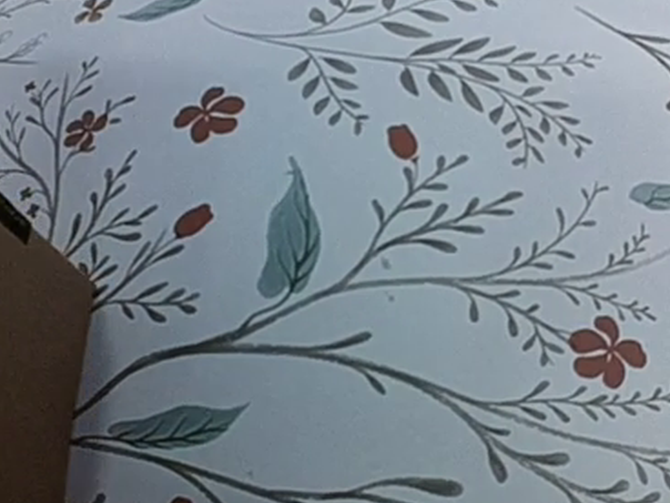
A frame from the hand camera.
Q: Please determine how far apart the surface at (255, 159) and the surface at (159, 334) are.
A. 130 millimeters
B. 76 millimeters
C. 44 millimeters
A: C
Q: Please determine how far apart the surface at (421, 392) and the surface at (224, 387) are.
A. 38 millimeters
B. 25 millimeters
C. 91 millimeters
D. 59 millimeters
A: A
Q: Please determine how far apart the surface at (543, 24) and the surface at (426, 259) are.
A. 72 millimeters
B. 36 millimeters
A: A
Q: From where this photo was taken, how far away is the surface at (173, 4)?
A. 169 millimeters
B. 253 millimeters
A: A
